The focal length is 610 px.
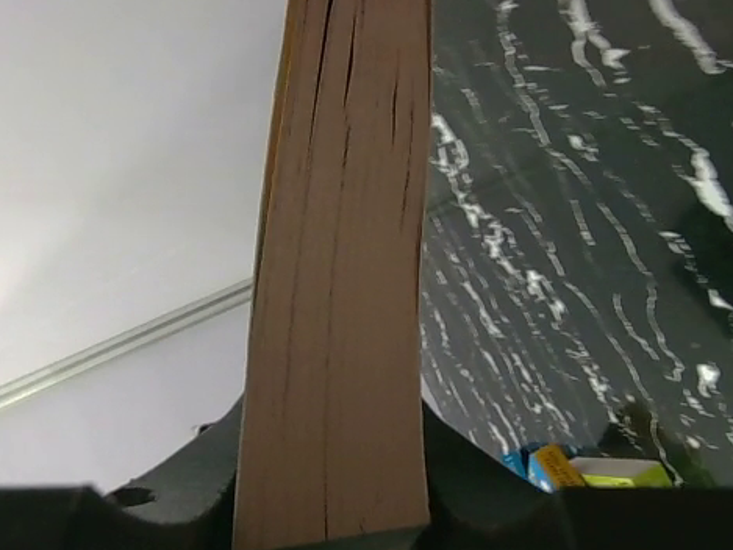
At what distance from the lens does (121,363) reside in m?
1.004

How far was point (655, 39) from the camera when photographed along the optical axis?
0.802 feet

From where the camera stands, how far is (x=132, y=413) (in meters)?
0.980

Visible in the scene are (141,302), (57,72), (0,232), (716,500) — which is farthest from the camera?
(141,302)

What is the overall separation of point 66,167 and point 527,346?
0.458 m

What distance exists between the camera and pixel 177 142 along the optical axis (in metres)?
0.634

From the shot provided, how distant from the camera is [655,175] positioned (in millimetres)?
276

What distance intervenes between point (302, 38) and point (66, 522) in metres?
0.071

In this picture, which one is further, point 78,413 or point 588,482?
point 78,413

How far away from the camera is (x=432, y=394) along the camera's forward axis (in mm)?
935

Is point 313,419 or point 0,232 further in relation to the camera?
point 0,232

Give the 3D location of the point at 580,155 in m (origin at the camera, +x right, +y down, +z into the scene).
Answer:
(0.111, -0.062, 0.323)

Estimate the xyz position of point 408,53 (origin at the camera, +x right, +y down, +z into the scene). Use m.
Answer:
(0.006, -0.031, 0.089)

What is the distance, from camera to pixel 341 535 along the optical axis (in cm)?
7.0

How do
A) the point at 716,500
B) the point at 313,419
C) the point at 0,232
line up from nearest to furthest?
the point at 716,500
the point at 313,419
the point at 0,232

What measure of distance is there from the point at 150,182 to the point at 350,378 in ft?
2.128

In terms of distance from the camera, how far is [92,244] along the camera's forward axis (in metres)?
0.725

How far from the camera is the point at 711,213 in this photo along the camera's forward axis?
0.834 feet

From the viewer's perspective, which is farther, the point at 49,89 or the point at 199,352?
the point at 199,352

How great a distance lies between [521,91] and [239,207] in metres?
0.531

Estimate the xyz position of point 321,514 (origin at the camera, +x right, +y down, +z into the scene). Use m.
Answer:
(-0.005, 0.028, 0.070)

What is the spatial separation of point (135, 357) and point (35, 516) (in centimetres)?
105.2

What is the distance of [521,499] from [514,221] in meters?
0.367
